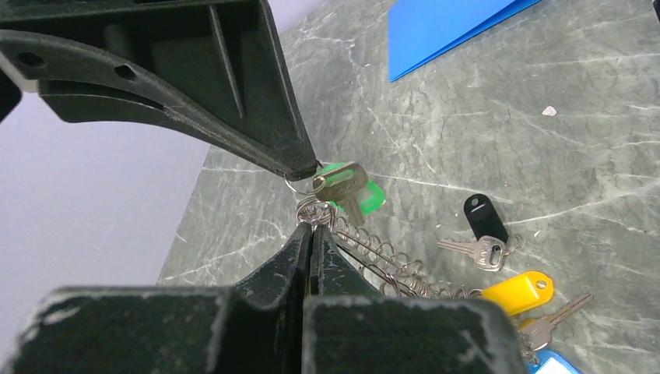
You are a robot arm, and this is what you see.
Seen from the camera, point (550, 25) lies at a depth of 30.0 centimeters.
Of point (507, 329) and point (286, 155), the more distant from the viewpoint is point (286, 155).
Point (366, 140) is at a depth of 39.9 centimeters.
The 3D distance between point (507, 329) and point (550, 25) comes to 36.2 centimeters.
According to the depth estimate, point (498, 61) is 32.0 centimeters from the camera.
